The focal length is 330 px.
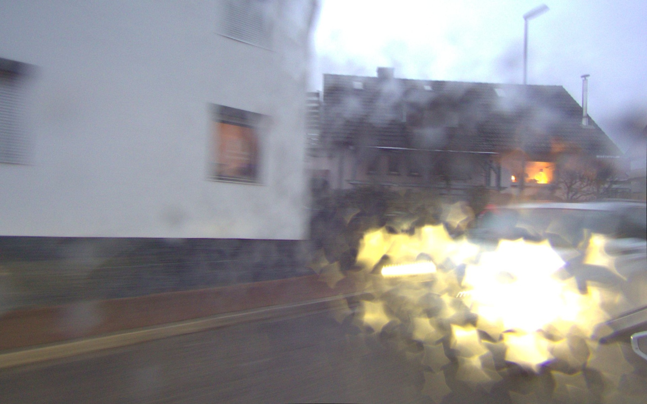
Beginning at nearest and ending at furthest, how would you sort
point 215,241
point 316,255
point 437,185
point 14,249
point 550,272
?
point 550,272 → point 14,249 → point 215,241 → point 316,255 → point 437,185

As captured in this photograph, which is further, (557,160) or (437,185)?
(557,160)

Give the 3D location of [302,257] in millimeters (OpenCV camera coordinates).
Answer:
(-477, 1021, 6706)

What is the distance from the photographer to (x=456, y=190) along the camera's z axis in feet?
50.7

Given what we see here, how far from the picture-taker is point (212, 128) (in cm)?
584

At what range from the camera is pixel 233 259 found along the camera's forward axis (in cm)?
594

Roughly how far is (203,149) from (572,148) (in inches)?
712

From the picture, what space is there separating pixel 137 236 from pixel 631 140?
172 feet

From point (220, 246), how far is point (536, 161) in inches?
679

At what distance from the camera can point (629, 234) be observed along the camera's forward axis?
12.4 feet

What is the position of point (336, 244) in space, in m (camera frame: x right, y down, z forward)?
(0.23, 0.84, 7.22)

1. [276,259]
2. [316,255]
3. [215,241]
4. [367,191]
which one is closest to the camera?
[215,241]

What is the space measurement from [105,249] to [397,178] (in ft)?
45.0

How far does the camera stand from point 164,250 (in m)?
5.34

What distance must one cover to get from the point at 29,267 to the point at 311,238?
14.4 ft

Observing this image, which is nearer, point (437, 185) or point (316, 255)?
point (316, 255)

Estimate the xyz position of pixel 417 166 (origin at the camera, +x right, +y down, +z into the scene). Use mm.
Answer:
(4637, -1875, 16843)

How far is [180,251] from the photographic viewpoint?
5.47 m

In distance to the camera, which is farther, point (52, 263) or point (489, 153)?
point (489, 153)

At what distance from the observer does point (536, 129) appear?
17415mm

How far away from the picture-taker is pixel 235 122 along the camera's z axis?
608 centimetres

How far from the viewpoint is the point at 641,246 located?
3626mm

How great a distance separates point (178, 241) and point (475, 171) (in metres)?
15.2
